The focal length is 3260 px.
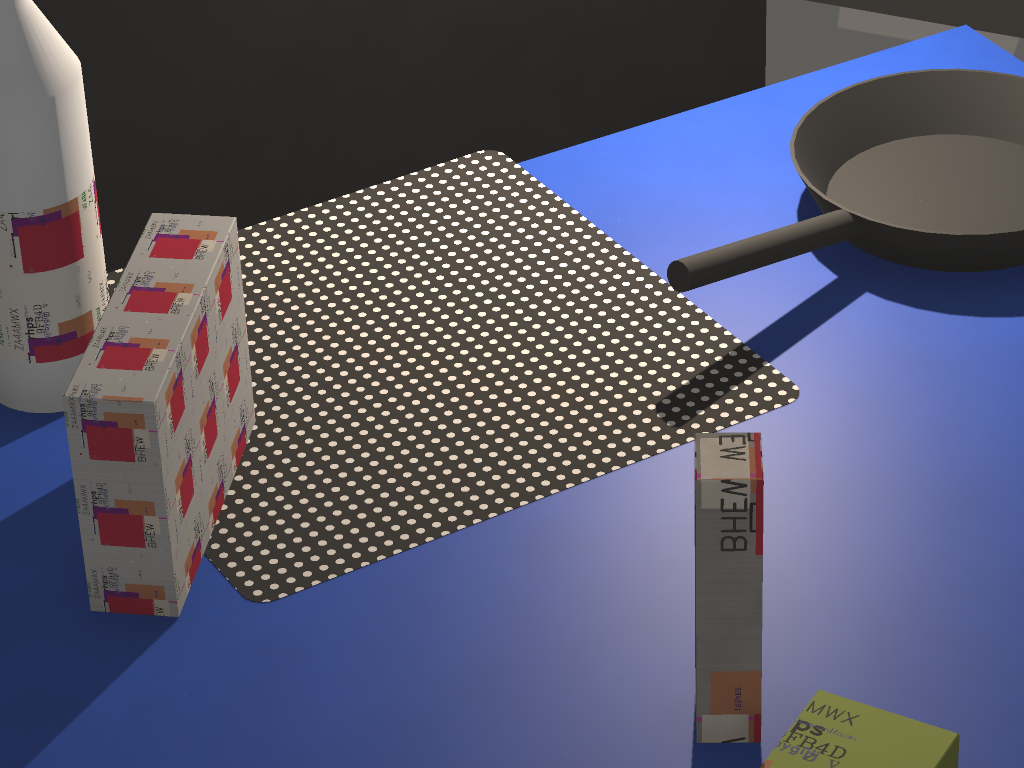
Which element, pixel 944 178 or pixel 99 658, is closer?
pixel 99 658

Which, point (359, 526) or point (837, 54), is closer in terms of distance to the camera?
point (359, 526)

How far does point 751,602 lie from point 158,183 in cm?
98.5

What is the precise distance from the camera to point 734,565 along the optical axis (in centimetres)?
179.6

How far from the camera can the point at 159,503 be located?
76.15 inches

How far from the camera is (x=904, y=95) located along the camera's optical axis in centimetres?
243.1

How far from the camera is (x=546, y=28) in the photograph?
9.105ft

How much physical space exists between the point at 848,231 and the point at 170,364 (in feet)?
1.829

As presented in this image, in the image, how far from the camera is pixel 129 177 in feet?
8.652

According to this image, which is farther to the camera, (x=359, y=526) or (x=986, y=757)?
(x=359, y=526)

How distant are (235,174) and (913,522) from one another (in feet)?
2.782

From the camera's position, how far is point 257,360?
221.6 centimetres

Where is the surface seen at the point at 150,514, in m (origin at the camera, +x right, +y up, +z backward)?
(-0.215, -0.078, -1.940)

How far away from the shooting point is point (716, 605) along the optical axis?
5.943 ft

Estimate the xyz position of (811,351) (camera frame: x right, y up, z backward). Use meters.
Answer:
(0.202, 0.022, -2.203)

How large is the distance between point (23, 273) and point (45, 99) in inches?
4.96

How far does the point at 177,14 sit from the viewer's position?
8.483ft
